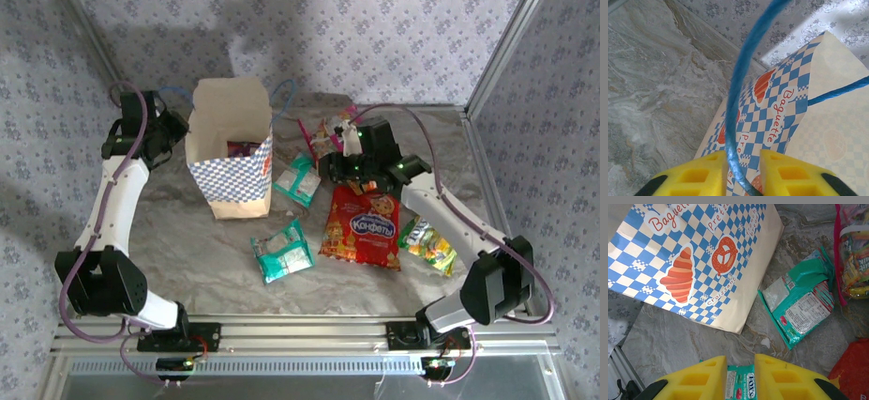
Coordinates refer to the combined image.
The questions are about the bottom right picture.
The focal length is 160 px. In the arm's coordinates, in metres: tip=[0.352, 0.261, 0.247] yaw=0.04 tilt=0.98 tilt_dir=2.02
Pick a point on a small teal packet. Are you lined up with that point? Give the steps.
Small teal packet: pixel (739, 387)
Spot straight below the gripper: (808, 369)
Error right in the image ≈ -0.116 m
Error up in the image ≈ -0.028 m
Image right, in the arm's axes = (cos(yaw), sin(yaw)) = (cos(0.04), sin(0.04)) = (0.999, 0.040)
Image up, in the arm's axes = (-sin(yaw), cos(yaw)) = (-0.040, 0.999)
Move = error right * image right + error up * image up = -0.116 * (0.999, 0.040) + (-0.028) * (-0.040, 0.999) = (-0.115, -0.033) m
New position = tip + move = (0.352, 0.261) + (-0.115, -0.033) = (0.237, 0.228) m
Length of the move = sqrt((-0.115)^2 + (-0.033)^2) = 0.120 m
Lined up (within 0.02 m)? 0.120 >= 0.02, so no
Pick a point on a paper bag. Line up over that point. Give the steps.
Paper bag: pixel (742, 285)
Spot straight below the gripper: (808, 369)
Error right in the image ≈ -0.071 m
Error up in the image ≈ 0.139 m
Image right, in the arm's axes = (cos(yaw), sin(yaw)) = (cos(0.04), sin(0.04)) = (0.999, 0.040)
Image up, in the arm's axes = (-sin(yaw), cos(yaw)) = (-0.040, 0.999)
Move = error right * image right + error up * image up = -0.071 * (0.999, 0.040) + 0.139 * (-0.040, 0.999) = (-0.076, 0.136) m
New position = tip + move = (0.352, 0.261) + (-0.076, 0.136) = (0.276, 0.397) m
Length of the move = sqrt((-0.076)^2 + 0.136^2) = 0.156 m
Lined up before the move (within 0.02 m)? 0.156 >= 0.02, so no
